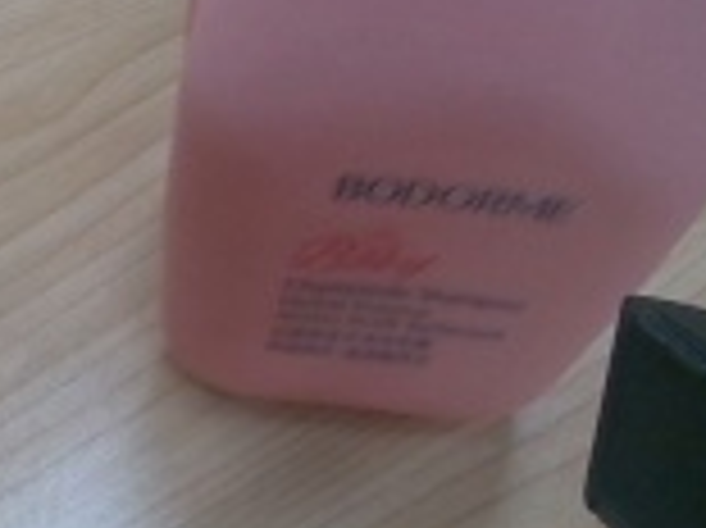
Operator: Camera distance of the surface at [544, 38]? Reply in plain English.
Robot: The z-distance from the camera to the surface at [544, 38] is 12.0 centimetres.
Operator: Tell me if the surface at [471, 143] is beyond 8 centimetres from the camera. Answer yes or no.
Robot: Yes
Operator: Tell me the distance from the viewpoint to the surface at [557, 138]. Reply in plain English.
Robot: The distance between the lens and the surface at [557, 138] is 12.5 centimetres.
